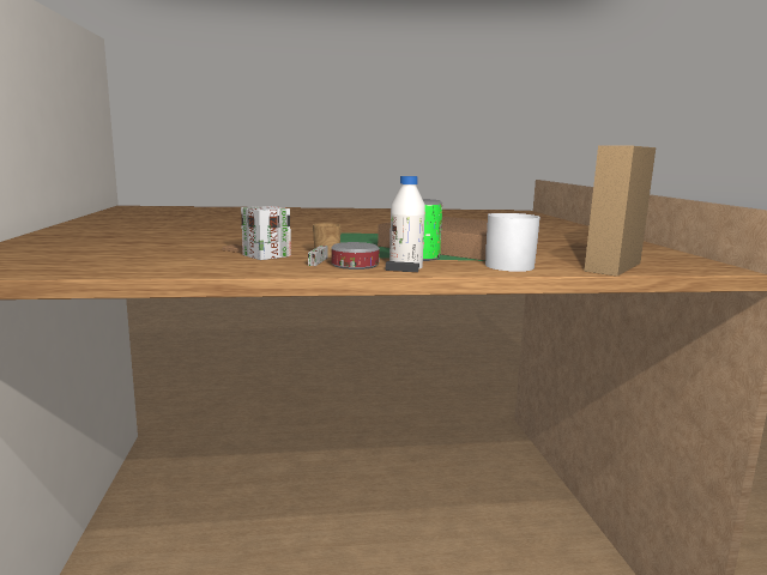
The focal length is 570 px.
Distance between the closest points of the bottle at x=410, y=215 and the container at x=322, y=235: 12 centimetres
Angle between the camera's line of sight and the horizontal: 14 deg
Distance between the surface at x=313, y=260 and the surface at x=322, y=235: 9 centimetres
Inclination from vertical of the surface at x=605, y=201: 0 deg
